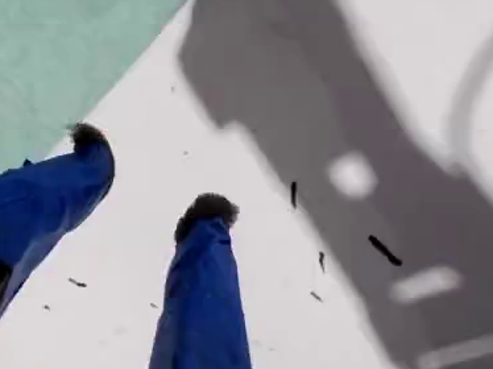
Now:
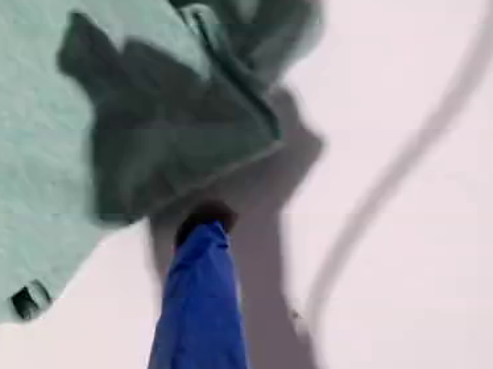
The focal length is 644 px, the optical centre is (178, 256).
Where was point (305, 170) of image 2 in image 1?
out of view
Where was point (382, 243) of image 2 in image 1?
out of view
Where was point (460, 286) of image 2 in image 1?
out of view
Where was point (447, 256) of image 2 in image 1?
out of view
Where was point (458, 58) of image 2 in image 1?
out of view
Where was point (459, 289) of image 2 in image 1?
out of view
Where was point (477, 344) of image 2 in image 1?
out of view
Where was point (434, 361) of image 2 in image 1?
out of view
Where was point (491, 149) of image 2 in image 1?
out of view
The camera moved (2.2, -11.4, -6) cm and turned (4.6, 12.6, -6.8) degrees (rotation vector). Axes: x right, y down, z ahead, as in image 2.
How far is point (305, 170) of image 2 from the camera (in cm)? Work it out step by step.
Match in image 1: out of view, so can't triangulate
Depth: about 21.7 cm
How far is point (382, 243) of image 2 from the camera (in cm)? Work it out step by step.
Match in image 1: out of view, so can't triangulate
Depth: about 21.6 cm
